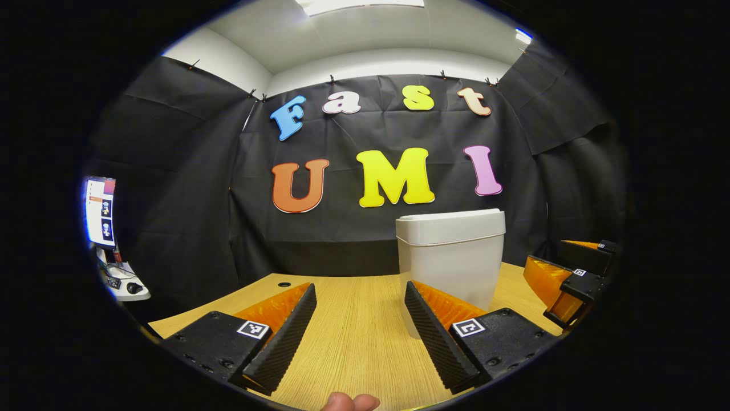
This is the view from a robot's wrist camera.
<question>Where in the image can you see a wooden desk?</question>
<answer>(353, 325)</answer>
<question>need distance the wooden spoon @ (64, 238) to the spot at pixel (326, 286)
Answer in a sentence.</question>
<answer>I don't see the wooden spoon anywhere in the frame.</answer>
